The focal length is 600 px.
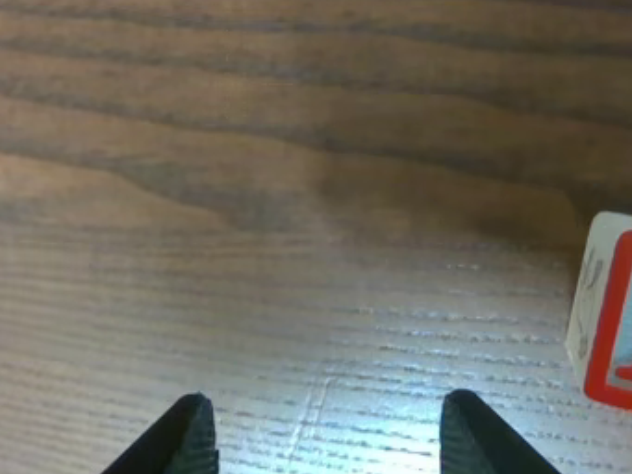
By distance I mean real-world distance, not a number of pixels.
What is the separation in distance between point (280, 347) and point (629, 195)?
0.085 meters

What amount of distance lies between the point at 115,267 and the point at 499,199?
0.324ft

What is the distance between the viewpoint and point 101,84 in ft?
0.508

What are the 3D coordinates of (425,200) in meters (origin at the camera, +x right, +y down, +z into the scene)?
(0.024, -0.008, 0.133)

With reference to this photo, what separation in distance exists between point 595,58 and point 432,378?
7.7 centimetres

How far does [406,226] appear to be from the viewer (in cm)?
13.5

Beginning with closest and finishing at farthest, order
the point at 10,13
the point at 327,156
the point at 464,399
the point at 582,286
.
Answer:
the point at 464,399 < the point at 582,286 < the point at 327,156 < the point at 10,13

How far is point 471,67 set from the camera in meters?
0.127

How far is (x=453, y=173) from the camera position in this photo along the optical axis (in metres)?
0.131

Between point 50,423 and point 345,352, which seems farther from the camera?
point 50,423

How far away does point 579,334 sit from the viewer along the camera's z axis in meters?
0.112

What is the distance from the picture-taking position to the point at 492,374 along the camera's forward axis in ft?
0.437

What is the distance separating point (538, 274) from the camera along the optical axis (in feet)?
0.419

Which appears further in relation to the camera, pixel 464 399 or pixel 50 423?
pixel 50 423

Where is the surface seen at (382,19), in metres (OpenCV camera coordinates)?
(0.015, -0.048, 0.131)

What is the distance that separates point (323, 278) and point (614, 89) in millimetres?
74

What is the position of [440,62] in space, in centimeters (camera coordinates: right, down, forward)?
(2.7, -3.8, 12.9)

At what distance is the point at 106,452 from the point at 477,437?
0.408 ft

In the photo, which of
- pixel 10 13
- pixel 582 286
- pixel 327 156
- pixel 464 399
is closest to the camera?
pixel 464 399

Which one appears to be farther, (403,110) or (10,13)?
(10,13)

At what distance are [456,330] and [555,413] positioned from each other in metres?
0.027

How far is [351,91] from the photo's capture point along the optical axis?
0.444ft

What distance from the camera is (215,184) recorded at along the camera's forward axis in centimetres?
14.8
